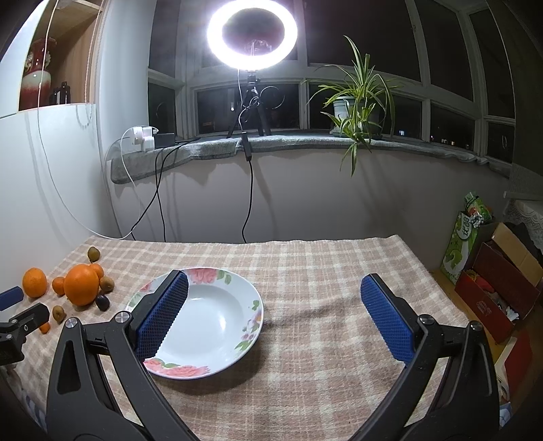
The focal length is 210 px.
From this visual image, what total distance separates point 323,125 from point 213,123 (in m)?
0.679

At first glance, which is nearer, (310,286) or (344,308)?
(344,308)

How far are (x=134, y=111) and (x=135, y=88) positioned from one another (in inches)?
3.99

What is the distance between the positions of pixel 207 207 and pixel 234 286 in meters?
0.327

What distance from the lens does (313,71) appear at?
0.992 metres

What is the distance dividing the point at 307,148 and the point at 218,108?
3.104 feet

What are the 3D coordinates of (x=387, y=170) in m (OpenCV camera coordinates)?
(0.303, -0.115, 0.485)

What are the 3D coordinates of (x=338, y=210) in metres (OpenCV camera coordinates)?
(0.174, -0.009, 0.536)

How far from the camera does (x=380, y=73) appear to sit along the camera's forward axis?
976 millimetres

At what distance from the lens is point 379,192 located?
1.674 feet

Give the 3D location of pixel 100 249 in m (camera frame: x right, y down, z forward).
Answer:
(-0.421, 0.086, 0.378)

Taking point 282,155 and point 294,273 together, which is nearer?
point 294,273

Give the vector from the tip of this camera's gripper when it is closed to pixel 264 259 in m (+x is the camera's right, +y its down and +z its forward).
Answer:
(-0.015, 0.042, 0.232)

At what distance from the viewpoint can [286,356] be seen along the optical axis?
0.607ft

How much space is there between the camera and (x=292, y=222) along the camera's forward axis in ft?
1.815

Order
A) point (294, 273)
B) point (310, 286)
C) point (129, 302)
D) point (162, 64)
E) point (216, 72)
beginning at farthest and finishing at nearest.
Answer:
point (216, 72) > point (162, 64) > point (294, 273) > point (310, 286) > point (129, 302)

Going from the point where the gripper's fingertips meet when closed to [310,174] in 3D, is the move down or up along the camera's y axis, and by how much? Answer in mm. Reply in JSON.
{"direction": "up", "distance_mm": 134}

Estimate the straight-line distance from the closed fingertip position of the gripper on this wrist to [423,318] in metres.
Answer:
0.091

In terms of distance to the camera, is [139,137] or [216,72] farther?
[216,72]

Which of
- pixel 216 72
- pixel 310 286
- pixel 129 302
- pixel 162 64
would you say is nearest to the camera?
pixel 129 302

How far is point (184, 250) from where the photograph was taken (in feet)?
1.273

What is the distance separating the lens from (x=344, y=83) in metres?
1.011

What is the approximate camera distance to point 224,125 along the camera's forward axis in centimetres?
120.5

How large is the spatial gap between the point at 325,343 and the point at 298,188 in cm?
38.2

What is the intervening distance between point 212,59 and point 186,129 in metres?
0.480

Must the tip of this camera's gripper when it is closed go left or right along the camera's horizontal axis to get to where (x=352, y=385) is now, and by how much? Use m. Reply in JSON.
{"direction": "right", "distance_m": 0.076}

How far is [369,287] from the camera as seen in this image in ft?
0.324
